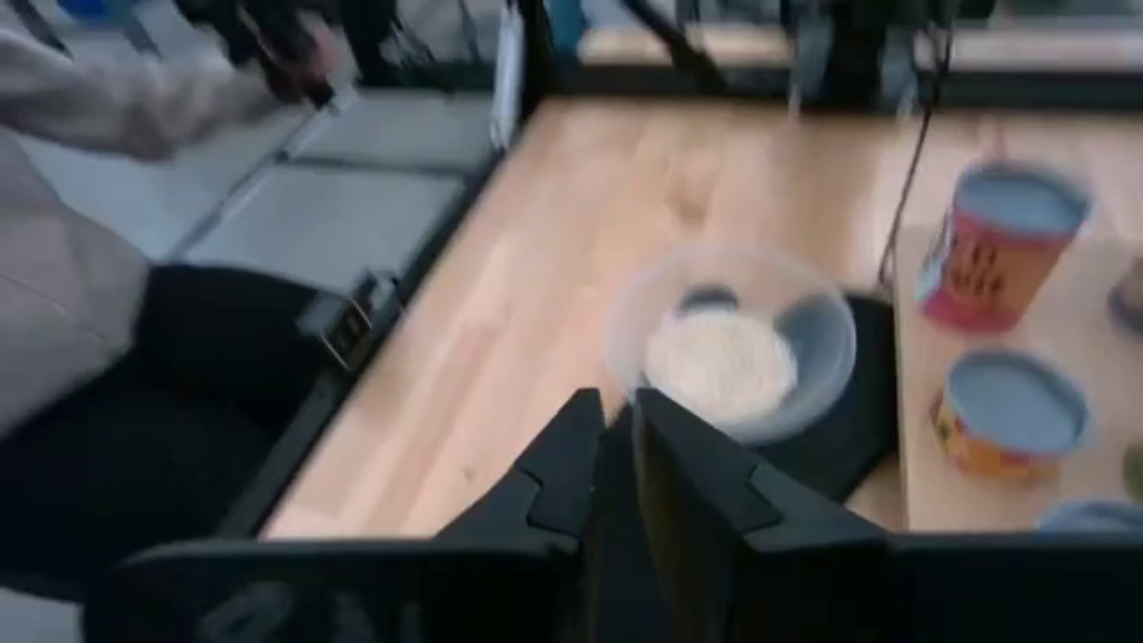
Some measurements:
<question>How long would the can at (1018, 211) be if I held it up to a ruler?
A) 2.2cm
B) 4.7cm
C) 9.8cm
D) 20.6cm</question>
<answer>C) 9.8cm</answer>
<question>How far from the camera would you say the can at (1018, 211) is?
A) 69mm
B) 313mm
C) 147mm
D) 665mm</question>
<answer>B) 313mm</answer>
